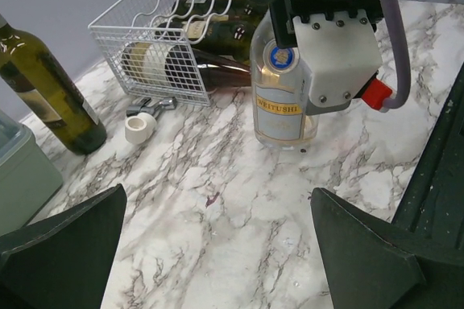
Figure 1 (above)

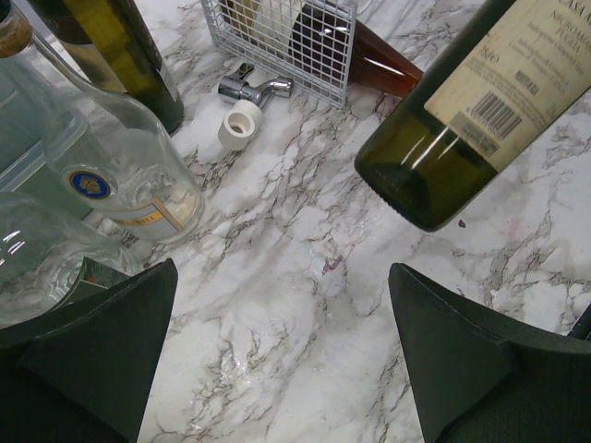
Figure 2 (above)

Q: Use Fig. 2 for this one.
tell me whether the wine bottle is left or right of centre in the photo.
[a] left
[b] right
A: [b]
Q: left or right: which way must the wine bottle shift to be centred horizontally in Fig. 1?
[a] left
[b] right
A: [b]
